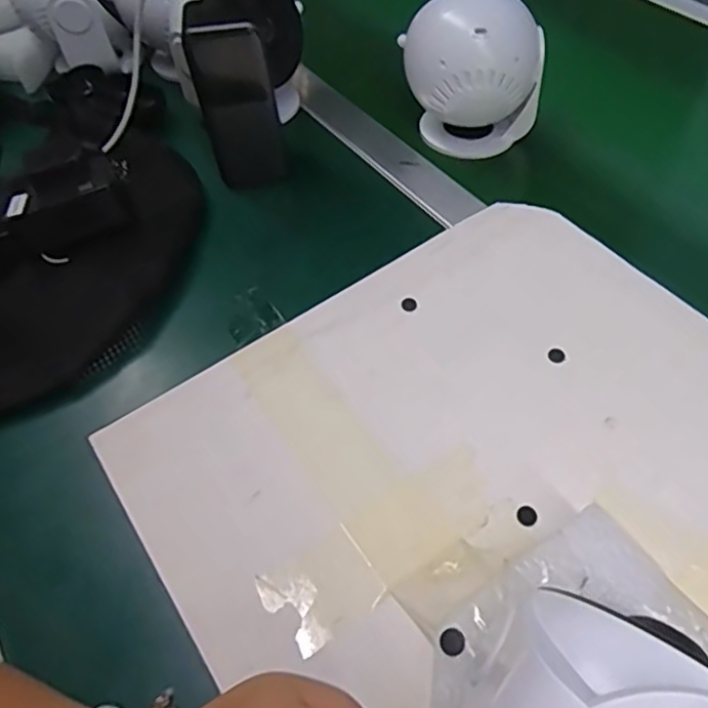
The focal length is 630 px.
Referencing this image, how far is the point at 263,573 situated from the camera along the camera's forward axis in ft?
1.070

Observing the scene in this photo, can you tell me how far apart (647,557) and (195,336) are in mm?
291

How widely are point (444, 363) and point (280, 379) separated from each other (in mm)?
103

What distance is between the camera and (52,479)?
0.375 metres

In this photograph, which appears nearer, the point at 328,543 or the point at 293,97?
the point at 328,543

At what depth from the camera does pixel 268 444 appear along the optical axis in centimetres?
36.9

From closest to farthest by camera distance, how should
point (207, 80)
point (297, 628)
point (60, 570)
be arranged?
point (297, 628)
point (60, 570)
point (207, 80)

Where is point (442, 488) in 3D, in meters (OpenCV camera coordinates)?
(0.048, 0.071, 0.341)

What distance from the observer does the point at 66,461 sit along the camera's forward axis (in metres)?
0.381

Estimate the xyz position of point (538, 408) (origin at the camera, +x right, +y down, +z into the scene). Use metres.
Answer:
(0.111, 0.032, 0.371)

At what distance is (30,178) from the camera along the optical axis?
47.2 cm

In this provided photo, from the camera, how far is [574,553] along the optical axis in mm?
281

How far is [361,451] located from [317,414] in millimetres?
37

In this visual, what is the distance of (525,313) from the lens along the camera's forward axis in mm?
412

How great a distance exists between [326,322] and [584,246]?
19.4 cm

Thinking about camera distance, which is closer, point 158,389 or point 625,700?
point 625,700

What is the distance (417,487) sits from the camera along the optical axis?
344mm

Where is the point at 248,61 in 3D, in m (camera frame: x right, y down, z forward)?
(-0.073, -0.205, 0.434)

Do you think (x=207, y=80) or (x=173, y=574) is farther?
(x=207, y=80)

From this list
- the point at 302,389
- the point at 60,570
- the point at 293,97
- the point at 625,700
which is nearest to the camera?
the point at 625,700

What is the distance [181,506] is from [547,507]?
0.195 m

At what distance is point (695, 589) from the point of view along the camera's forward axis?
11.89 inches
